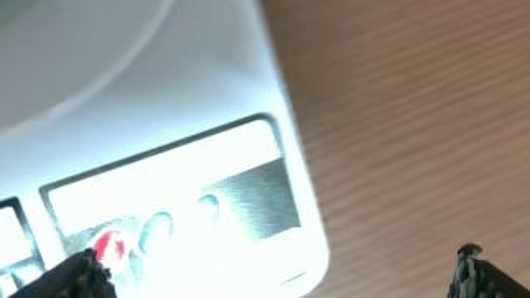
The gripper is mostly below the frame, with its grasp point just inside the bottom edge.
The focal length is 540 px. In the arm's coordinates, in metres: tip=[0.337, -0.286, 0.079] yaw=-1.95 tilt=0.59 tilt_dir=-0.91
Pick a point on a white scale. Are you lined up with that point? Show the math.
White scale: at (13, 125)
Where the gripper would land: (208, 226)
Gap right in the image ≈ -0.051 m
Gap up in the image ≈ 0.029 m
Image right, in the arm's axes = (cos(yaw), sin(yaw)) = (cos(-1.95), sin(-1.95)) = (-0.370, -0.929)
Image up, in the arm's axes = (-sin(yaw), cos(yaw)) = (0.929, -0.370)
Move = gap right × image right + gap up × image up = -0.051 × (-0.370, -0.929) + 0.029 × (0.929, -0.370) = (0.046, 0.037) m
Goal = tip + move = (0.337, -0.286) + (0.046, 0.037) = (0.383, -0.249) m
Distance to move = √(0.046² + 0.037²) = 0.059 m
Lined up (within 0.02 m)? 0.059 ≥ 0.02, so no
